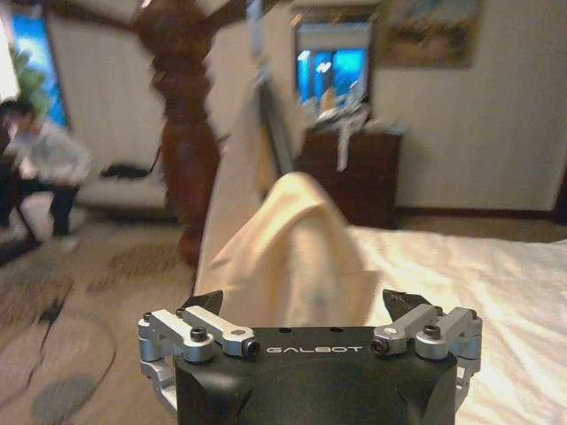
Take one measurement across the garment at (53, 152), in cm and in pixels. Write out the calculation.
Actual size ≈ 44.1 cm
Edge pixels: (33, 176), (69, 135)
Apparent size = √((69 - 33)² + (176 - 135)²) = 55 px
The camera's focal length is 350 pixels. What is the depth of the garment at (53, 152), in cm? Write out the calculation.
Depth = focal length × actual size / apparent size = 350 × 44.1 / 55 = 280.6 cm
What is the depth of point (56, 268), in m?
2.606
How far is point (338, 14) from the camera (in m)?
2.995
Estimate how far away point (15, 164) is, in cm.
271.1
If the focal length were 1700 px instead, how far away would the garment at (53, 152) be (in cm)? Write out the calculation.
Depth = focal length × actual size / apparent size = 1700 × 44.1 / 55 = 1363.1 cm
